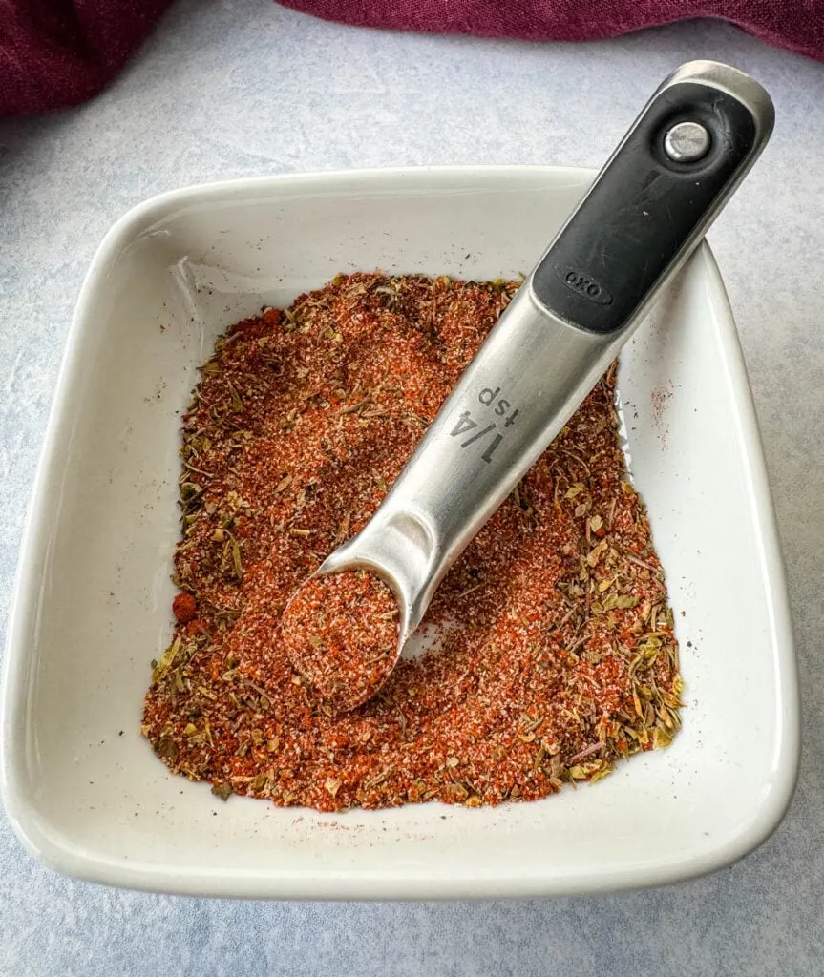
- what is distance of the black rubber grip to the camera
Measure in mm.
- 202 mm
- What's the depth of the spice in spoon in this frame (mm)?
- 216 mm
- How far off is the spice in spoon at (x=342, y=636) from the black rubber grip at (x=643, y=209) (mm)?
- 78 mm
- How far back from the lens is the spot at pixel (x=563, y=753) (mm)?
- 213 mm
